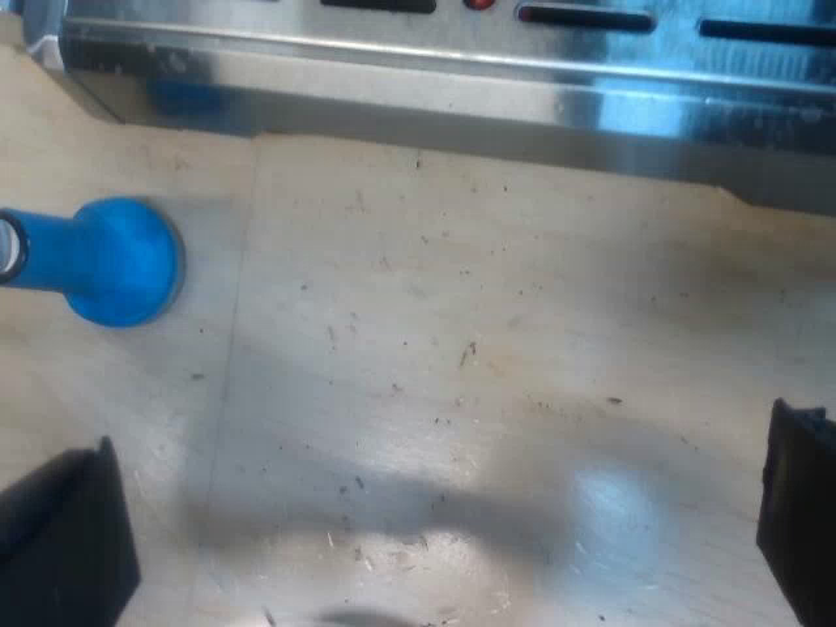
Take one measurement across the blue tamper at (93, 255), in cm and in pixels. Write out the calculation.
Physical span ≈ 4.6 cm
Edge pixels: (93, 201), (93, 321)
Span in the image = 321 − 201 = 120 px
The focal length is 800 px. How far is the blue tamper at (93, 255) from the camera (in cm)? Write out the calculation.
Distance = focal length × physical span / span in the image = 800 × 4.6 / 120 = 30.7 cm
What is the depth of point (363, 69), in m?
0.236
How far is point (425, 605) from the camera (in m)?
0.284
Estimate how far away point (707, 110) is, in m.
0.207
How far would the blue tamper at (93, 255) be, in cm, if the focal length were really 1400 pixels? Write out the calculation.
Distance = focal length × physical span / span in the image = 1400 × 4.6 / 120 = 53.7 cm
